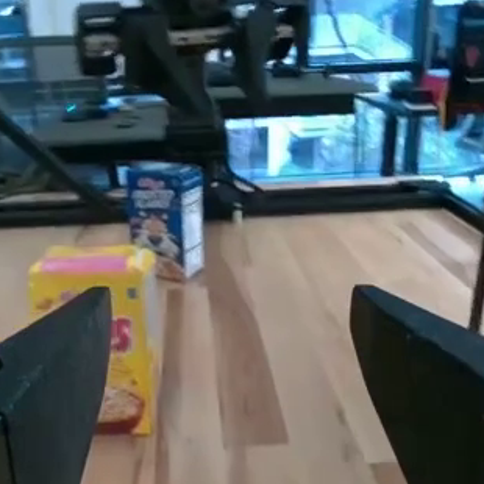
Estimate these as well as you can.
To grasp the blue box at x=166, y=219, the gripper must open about 8.4 cm.
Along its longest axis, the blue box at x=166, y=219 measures 12.7 cm.
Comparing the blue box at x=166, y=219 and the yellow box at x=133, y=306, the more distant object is the blue box.
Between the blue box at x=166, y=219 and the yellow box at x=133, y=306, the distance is 24.1 cm.
